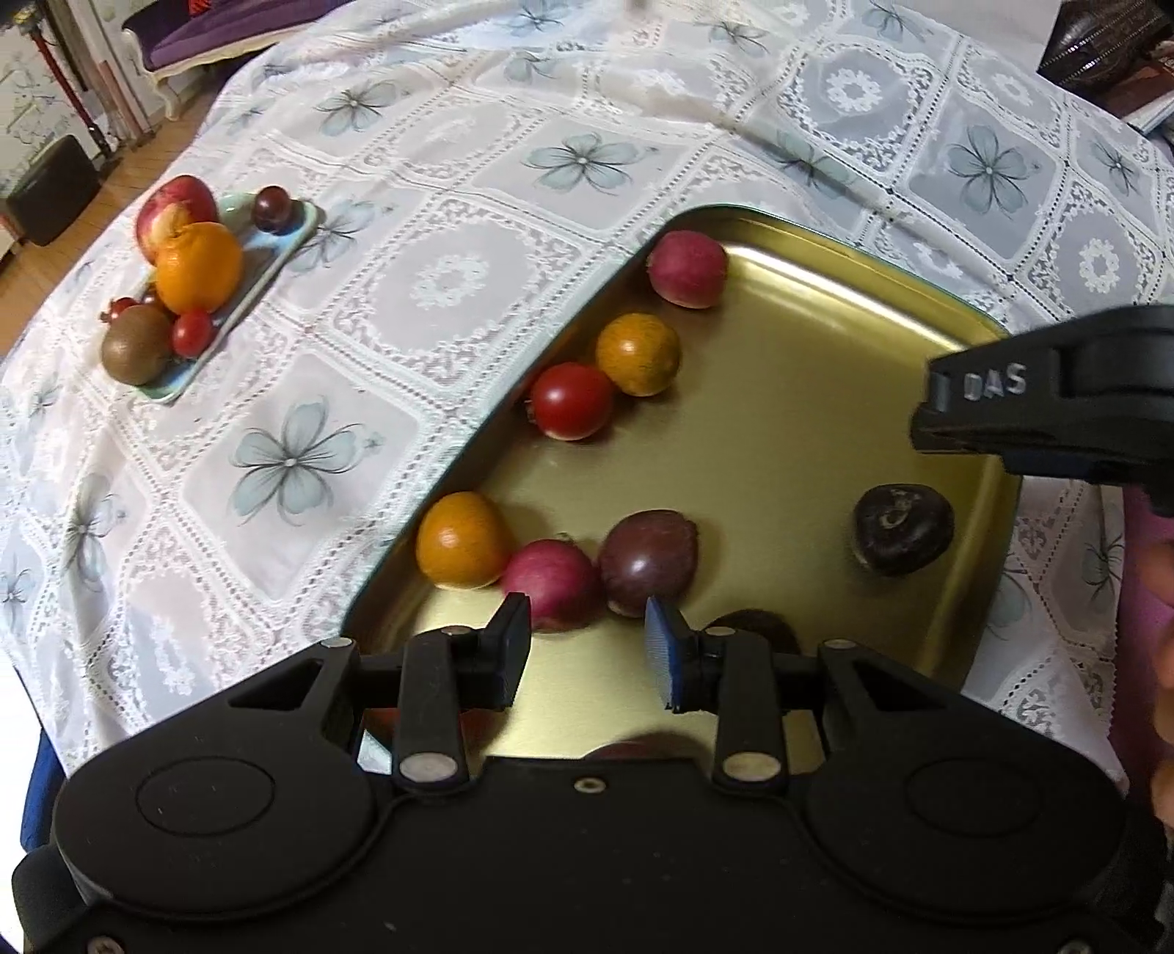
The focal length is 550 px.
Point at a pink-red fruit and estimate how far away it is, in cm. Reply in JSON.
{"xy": [551, 591], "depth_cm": 18.7}
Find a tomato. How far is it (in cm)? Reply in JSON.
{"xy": [571, 400], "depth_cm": 22.7}
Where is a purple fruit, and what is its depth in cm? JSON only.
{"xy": [646, 561], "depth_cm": 19.3}
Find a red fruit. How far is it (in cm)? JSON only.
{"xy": [686, 267], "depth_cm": 25.3}
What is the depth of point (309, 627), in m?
0.204
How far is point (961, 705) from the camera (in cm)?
6.5
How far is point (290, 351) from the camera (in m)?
0.288
